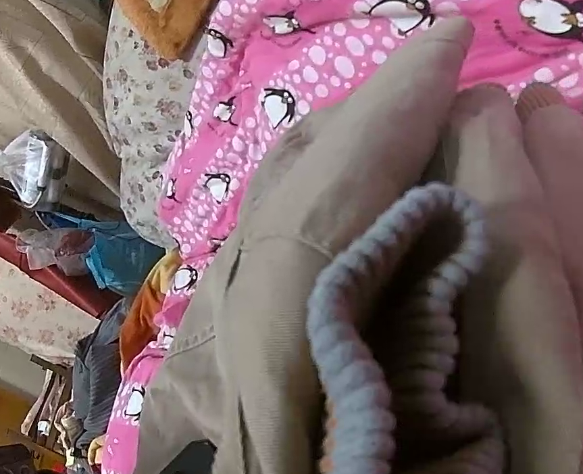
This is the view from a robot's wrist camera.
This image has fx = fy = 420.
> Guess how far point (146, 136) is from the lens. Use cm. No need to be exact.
73
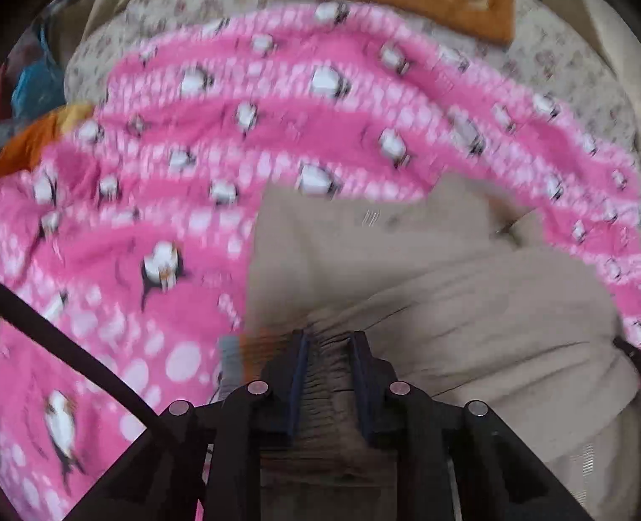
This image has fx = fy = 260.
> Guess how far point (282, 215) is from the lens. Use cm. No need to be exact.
18
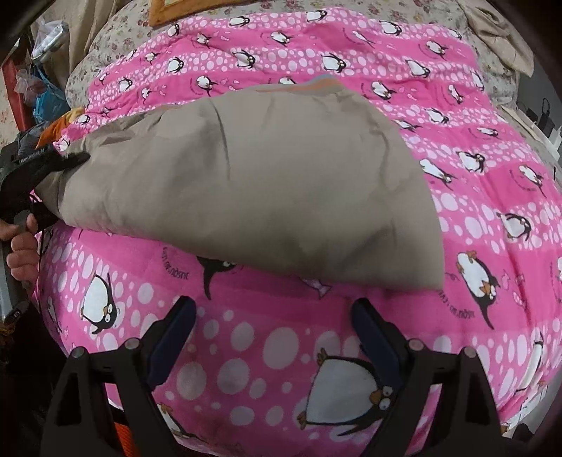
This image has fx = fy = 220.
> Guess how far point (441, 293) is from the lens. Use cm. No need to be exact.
10
